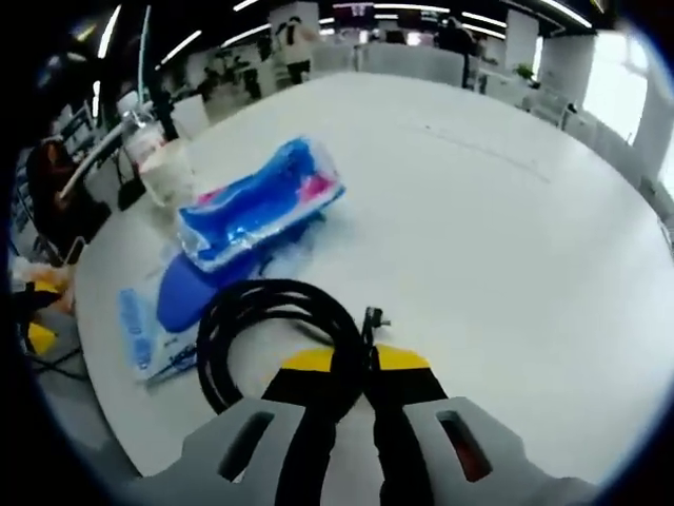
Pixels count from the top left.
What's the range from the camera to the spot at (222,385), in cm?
About 9.8 centimetres.
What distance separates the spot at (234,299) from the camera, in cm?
About 13.0 centimetres from the camera.
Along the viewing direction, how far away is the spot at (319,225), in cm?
It's 19.6 centimetres away.
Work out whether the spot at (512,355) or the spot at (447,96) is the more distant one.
The spot at (447,96) is the more distant one.
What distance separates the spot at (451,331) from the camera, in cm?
The depth is 13.1 centimetres.
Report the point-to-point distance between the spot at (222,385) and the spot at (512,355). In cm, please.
It's about 19.1 centimetres.
